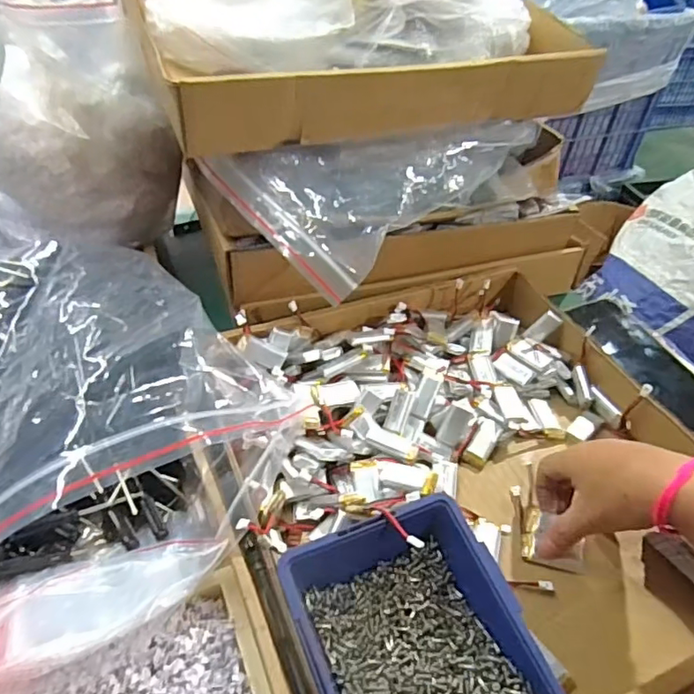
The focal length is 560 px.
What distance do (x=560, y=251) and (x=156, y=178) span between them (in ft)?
1.40

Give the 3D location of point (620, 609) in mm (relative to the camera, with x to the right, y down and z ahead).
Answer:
(188, 181, 384)

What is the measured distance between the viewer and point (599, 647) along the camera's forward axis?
365mm

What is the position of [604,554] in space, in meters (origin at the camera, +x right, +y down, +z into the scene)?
(0.190, 0.153, 0.413)

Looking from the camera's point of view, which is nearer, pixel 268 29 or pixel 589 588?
pixel 589 588

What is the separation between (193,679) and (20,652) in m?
0.10

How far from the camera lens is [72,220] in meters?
0.54

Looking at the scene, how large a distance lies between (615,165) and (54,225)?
1.59 metres

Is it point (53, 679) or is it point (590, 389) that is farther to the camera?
point (590, 389)

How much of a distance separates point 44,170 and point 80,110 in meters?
0.06

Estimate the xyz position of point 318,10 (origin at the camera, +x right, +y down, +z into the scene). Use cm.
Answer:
(-2.2, -26.9, 45.6)

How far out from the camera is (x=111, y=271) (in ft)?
1.36

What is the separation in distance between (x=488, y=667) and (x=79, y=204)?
1.653ft

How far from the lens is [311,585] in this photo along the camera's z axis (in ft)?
1.15

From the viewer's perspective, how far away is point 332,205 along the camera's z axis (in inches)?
17.16

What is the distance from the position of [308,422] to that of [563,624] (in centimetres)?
22.9

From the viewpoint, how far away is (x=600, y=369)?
0.51m

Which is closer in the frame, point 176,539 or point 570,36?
point 176,539

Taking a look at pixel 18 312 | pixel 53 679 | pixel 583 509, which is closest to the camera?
pixel 53 679

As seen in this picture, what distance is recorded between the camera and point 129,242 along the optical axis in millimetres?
581

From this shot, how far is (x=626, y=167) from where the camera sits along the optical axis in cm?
166.6

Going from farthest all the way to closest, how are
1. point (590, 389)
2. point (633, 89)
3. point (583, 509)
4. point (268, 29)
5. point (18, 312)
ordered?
1. point (633, 89)
2. point (590, 389)
3. point (268, 29)
4. point (18, 312)
5. point (583, 509)

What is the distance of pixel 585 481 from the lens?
1.214ft
